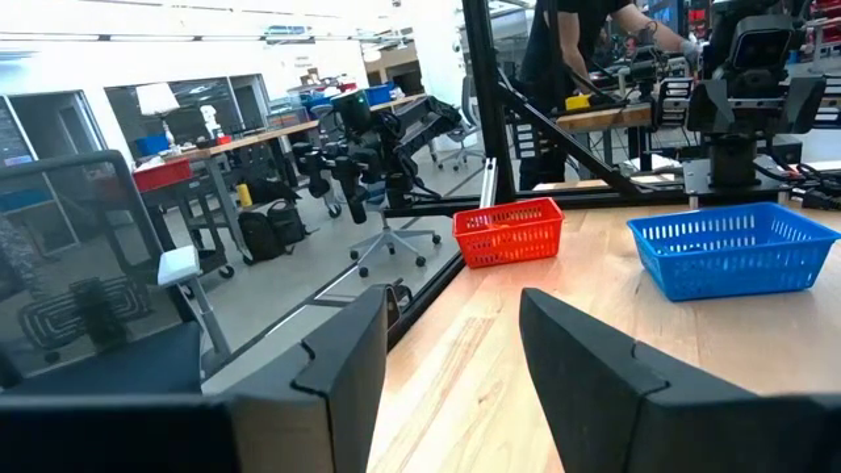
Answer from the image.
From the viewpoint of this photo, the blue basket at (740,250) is 390 mm away.
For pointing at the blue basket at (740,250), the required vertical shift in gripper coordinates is down.
